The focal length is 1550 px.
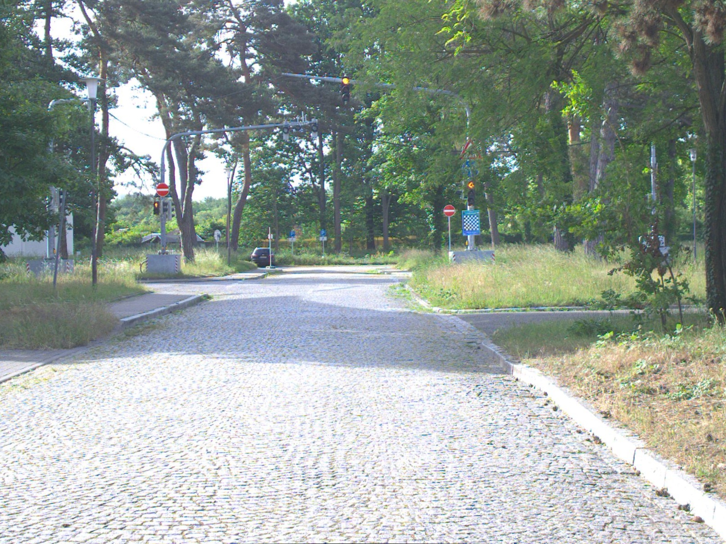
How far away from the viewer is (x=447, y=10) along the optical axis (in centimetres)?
2123

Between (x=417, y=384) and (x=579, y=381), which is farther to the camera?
(x=417, y=384)

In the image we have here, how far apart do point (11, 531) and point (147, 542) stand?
809 mm

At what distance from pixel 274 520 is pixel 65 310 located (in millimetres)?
20815

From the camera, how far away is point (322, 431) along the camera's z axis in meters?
12.6

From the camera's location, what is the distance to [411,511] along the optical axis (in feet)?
29.2

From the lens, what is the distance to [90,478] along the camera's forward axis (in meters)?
10.1

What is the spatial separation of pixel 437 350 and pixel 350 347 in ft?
4.17

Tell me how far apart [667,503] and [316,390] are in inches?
279

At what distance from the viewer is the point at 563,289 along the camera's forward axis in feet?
114

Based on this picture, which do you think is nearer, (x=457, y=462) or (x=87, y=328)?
(x=457, y=462)

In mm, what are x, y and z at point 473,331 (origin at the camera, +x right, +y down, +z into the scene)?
(1958, 1053, 27742)

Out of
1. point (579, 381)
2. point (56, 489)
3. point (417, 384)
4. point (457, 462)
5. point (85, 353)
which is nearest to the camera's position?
point (56, 489)

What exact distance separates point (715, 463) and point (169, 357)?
1259 centimetres

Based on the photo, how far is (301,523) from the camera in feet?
27.8

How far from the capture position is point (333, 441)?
11874 mm

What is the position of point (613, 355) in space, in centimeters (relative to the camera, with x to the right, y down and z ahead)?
(261, 87, 1626)

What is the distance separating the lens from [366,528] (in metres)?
8.31

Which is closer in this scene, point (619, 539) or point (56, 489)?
point (619, 539)

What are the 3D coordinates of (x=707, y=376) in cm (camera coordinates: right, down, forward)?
(309, 93, 1395)

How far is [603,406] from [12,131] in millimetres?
16165

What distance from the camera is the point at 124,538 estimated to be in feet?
26.3

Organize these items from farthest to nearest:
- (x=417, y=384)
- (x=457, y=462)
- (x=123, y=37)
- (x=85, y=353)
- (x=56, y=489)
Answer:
1. (x=123, y=37)
2. (x=85, y=353)
3. (x=417, y=384)
4. (x=457, y=462)
5. (x=56, y=489)
